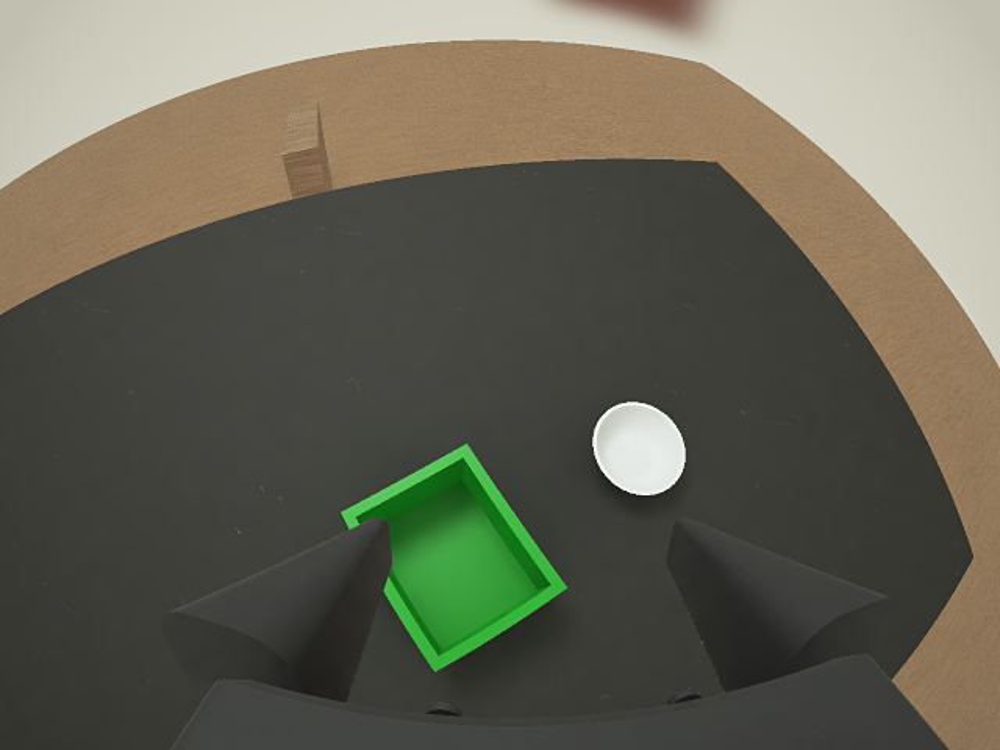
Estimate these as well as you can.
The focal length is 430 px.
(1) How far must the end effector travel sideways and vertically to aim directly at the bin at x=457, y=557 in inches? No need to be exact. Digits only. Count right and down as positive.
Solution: -2, +5
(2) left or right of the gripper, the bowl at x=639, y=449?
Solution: right
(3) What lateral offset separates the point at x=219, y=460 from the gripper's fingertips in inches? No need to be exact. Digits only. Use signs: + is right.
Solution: -11
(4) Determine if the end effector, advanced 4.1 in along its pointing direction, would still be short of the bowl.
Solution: Yes.
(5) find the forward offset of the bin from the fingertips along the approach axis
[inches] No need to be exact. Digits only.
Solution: 7
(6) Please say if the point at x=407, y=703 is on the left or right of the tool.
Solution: left
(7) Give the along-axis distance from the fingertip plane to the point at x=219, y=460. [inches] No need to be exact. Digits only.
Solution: 8
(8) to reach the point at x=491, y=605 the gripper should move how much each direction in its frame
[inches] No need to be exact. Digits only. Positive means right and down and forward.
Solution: -1, +6, +6
